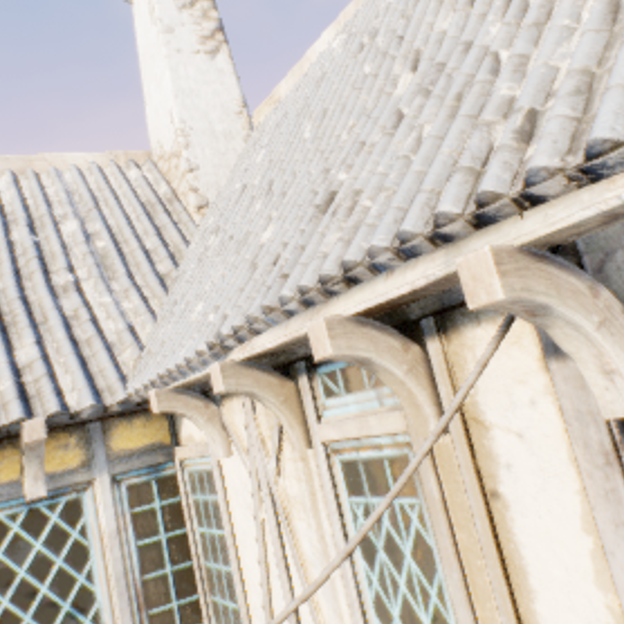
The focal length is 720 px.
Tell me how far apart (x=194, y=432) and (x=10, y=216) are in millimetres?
3261

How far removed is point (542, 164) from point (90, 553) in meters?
4.89

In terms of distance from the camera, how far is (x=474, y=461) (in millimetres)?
2897

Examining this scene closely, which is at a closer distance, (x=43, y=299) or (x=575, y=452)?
(x=575, y=452)

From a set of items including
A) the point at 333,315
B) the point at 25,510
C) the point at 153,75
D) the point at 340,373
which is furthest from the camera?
the point at 153,75

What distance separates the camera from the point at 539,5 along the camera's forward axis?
264 centimetres

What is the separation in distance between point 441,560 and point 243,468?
2.02 metres

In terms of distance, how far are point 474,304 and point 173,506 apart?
4.45 metres

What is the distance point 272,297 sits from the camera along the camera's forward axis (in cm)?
333

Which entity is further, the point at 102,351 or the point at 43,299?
the point at 43,299

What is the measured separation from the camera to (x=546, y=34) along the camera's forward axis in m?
2.37

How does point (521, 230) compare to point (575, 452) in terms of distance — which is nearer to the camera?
point (521, 230)

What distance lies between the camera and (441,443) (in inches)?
122

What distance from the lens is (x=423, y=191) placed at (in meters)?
2.44

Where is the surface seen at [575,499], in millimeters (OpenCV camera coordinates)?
(865, 605, 2537)

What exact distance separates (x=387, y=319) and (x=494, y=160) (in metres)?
1.22

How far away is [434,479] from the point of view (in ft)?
10.2

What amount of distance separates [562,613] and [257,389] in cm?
180

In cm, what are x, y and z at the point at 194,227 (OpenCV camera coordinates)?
(-129, -93, 763)

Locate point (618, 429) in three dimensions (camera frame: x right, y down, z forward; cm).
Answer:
(94, 35, 236)

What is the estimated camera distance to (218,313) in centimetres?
421

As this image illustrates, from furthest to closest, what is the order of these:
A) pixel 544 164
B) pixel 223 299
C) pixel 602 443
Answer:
pixel 223 299 → pixel 602 443 → pixel 544 164

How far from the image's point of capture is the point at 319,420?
392cm
